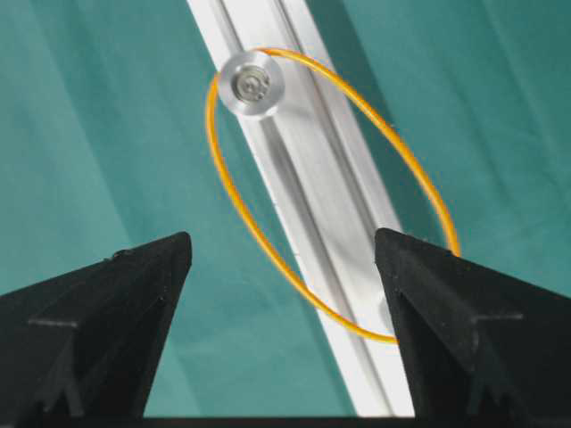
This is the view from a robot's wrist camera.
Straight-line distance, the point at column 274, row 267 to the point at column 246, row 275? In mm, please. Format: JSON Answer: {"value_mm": 17}
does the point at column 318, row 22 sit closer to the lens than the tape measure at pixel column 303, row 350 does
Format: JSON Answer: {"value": null}
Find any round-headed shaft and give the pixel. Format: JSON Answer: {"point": [252, 86]}
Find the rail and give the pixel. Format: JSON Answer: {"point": [312, 205]}
